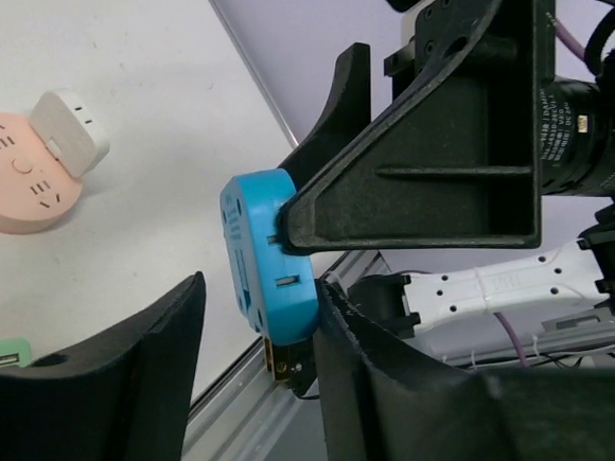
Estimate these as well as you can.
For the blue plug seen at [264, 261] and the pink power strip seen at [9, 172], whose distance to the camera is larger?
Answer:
The pink power strip.
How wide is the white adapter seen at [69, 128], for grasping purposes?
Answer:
2.7 inches.
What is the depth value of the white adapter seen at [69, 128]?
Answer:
13.3 inches.
